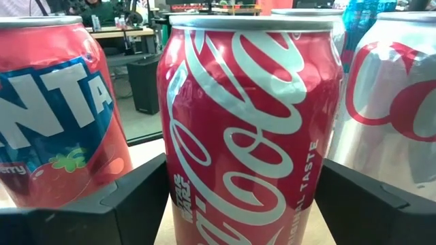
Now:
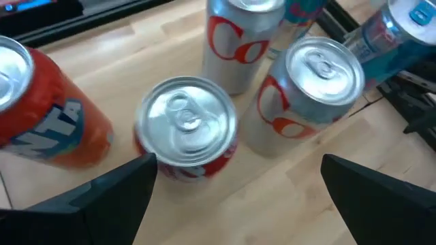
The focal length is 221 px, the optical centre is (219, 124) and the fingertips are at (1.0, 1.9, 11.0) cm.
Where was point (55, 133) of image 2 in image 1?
[64, 104]
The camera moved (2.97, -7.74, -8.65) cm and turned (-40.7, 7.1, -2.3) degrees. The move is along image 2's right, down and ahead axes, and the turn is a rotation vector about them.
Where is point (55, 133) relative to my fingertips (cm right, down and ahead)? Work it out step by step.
Match in image 1: (64, 104)
Lens distortion: small
Corrected for the turn = (64, 104) rotated by (40.7, -7.1, 2.3) degrees = (-70, -139)
Shift in y = -139 − 133 = -272 px
Pixels from centre = -139 − 124 = -263 px
Depth = (focal length × move down − pixels from centre × move ahead) ÷ shift = (221 × (-7.74) − (-263) × (-8.65)) ÷ (-272) = (-1710.54 − 2274.95) ÷ (-272) = -3985.49 ÷ (-272) = 14.7 cm
Right of the camera ≈ -11.1 cm
Down from the camera ≈ 0.6 cm
Offset = (right, down, depth) − fingertips = (-11.1, 0.6, 14.7) − (1.0, 1.9, 11.0) = (-12.1, -1.3, 3.7) cm
Between the fingers? no
